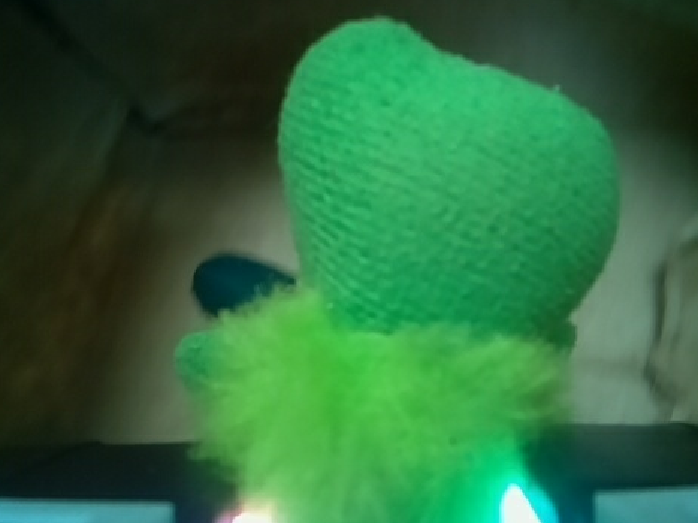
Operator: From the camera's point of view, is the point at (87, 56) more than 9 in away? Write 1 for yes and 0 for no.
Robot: 0
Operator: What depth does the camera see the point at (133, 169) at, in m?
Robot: 0.192
